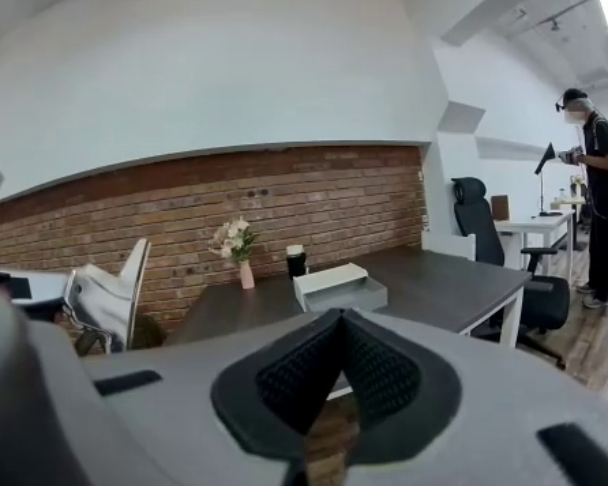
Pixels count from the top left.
| foreground pick, the container at (337, 282) vs the point at (262, 48) | container at (337, 282) |
| estimated depth of the point at (321, 300) (meters) | 0.686 |
| the point at (435, 134) depth from viewpoint (meters) | 0.997 |
| d_depth(the point at (514, 236), the point at (345, 89)) (meters) | 0.446 |
| proximity winner the point at (261, 79) vs the point at (404, 162) | point at (261, 79) |
| straight-line distance the point at (514, 236) to the container at (337, 282) (meters) | 2.011 |
| 3D dist the point at (321, 300) to the point at (261, 79) (meters) | 1.065 |
